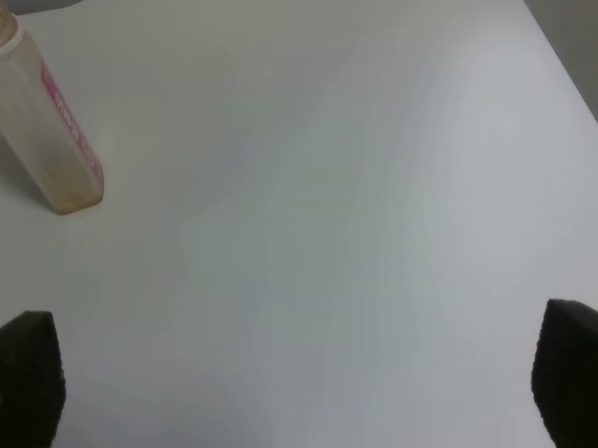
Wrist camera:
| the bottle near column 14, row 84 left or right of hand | left |
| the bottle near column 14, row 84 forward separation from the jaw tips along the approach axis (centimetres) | 24.7 |
